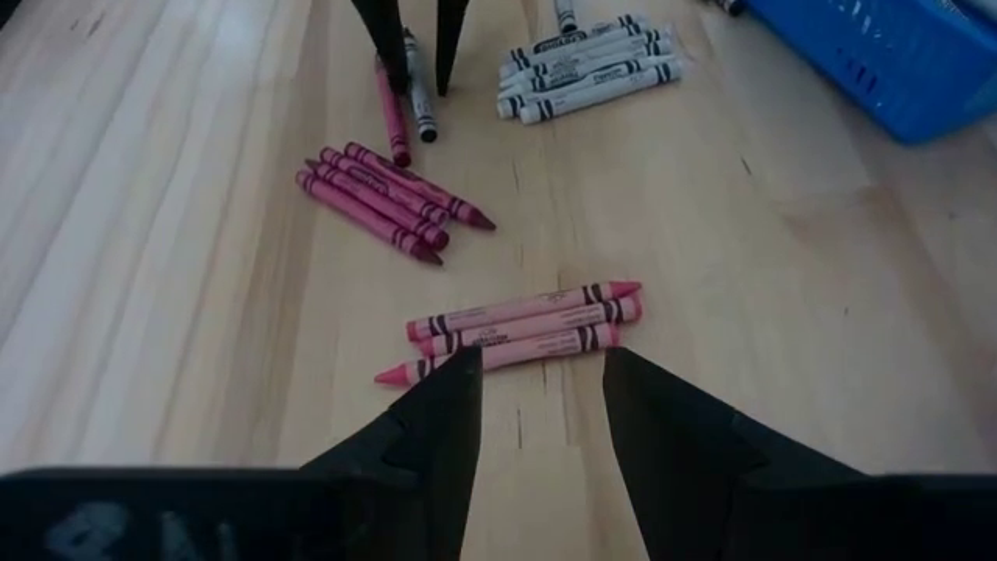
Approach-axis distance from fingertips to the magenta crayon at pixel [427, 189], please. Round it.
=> 13 centimeters more.
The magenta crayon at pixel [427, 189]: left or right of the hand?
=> I'm going with left.
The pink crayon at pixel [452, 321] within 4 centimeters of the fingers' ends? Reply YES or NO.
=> NO
